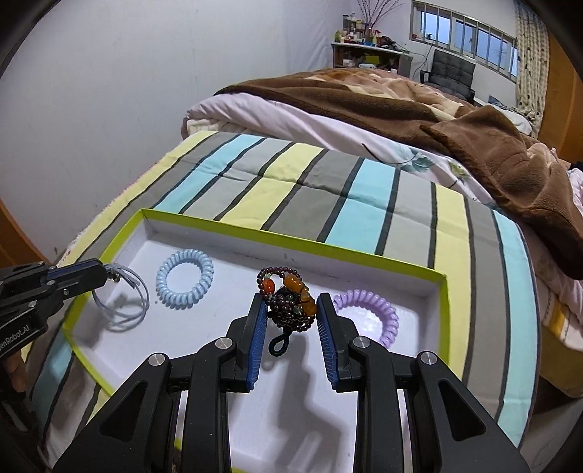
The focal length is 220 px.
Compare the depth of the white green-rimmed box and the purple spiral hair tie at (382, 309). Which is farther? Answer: the purple spiral hair tie
